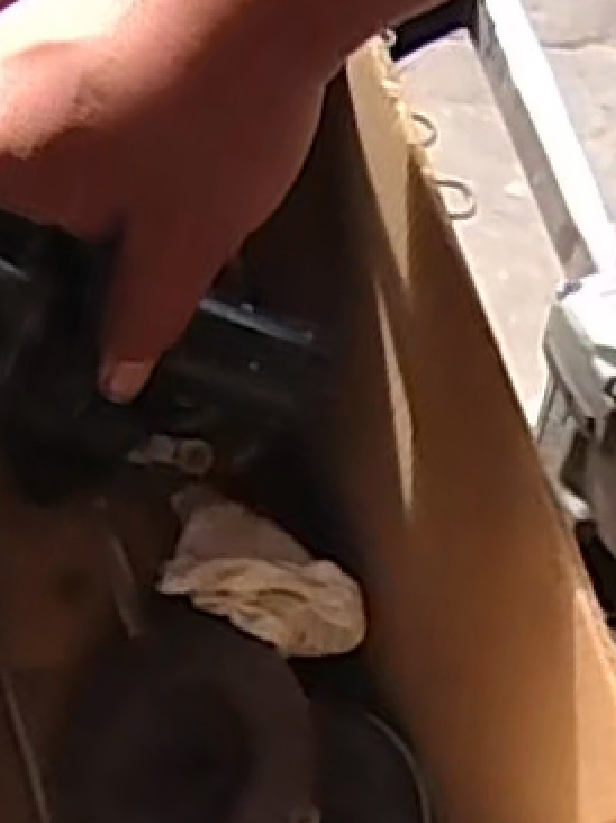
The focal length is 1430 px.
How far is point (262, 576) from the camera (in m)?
0.50
